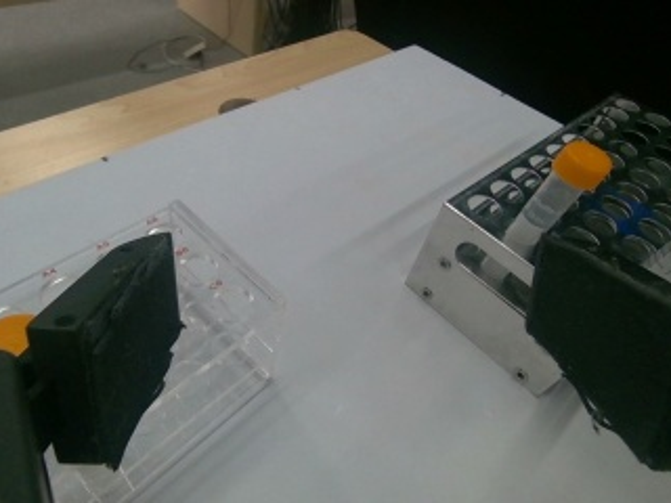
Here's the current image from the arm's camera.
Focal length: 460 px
the metal rack seen at column 472, row 294 z distance from camera: 26.8 cm
the spot at pixel column 296, row 441 depth estimate: 22.6 cm
relative depth the spot at pixel column 202, row 445 wrt the spot at pixel column 607, row 313: 13.5 cm
the spot at pixel column 426, row 428 z distance from camera: 24.3 cm
more distant: the spot at pixel column 525, row 107 or the spot at pixel column 609, row 464: The spot at pixel column 525, row 107
